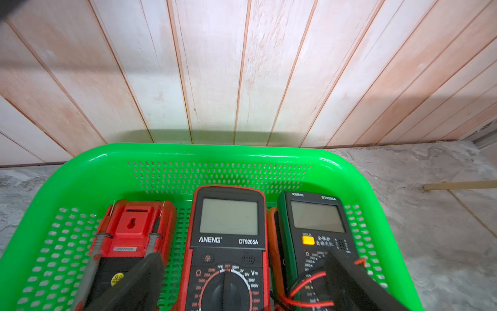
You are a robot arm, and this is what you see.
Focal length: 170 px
Input: left or right to line up w/ the red-framed multimeter at pixel (228, 242)?
Output: left
Input: How far forward must the end effector still travel before its fingertips draw level with the red-framed multimeter at pixel (228, 242) (cm)?
Output: 6.0 cm
